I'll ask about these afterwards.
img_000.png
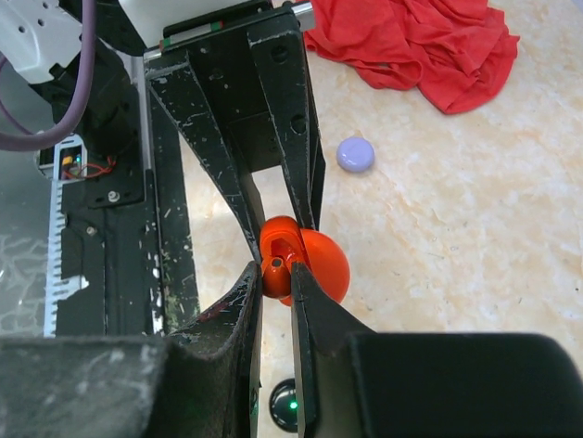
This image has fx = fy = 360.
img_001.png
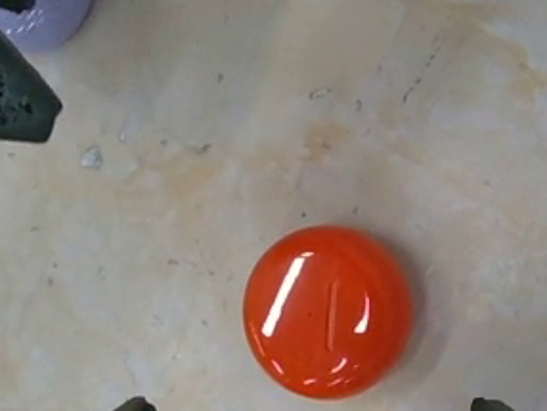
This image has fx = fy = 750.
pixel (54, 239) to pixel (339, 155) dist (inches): 4.3
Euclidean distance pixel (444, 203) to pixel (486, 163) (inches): 0.6
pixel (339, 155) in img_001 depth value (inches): 8.9
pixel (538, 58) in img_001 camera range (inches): 8.0
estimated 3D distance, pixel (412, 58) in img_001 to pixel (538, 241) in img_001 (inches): 2.5
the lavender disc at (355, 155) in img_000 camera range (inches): 18.6
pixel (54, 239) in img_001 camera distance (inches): 10.6
